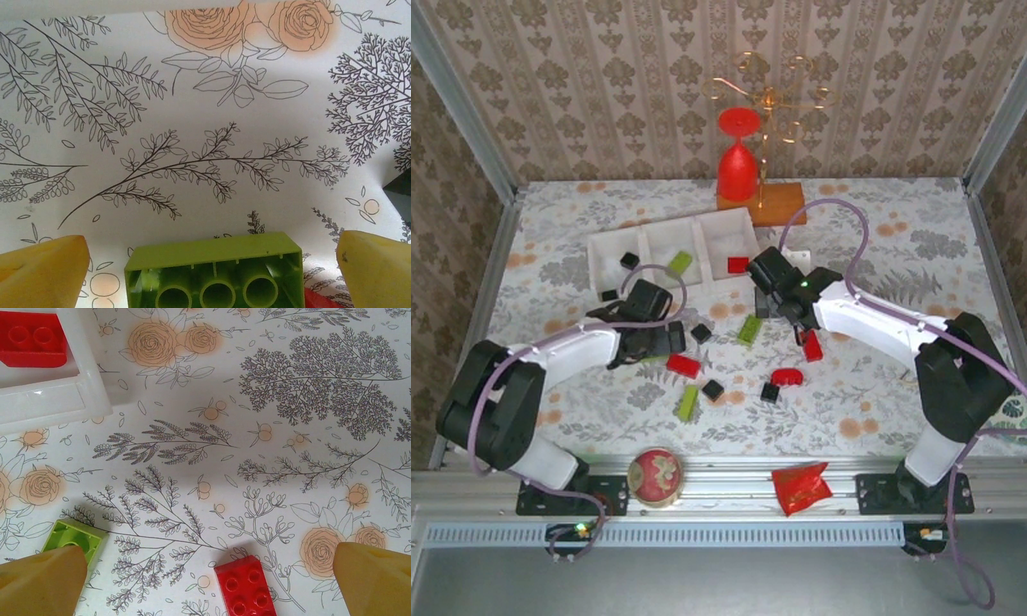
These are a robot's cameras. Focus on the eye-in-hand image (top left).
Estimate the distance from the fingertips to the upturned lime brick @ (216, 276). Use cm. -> 1.2 centimetres.
